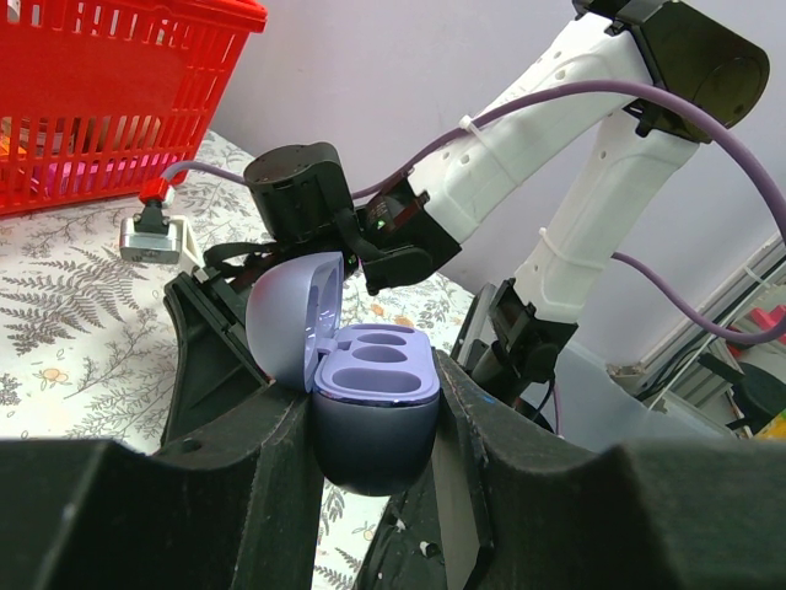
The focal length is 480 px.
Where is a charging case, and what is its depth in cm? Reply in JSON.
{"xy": [370, 374], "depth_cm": 10.4}
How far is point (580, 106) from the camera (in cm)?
34.4
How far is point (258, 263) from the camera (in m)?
0.37
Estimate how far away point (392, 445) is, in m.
0.09
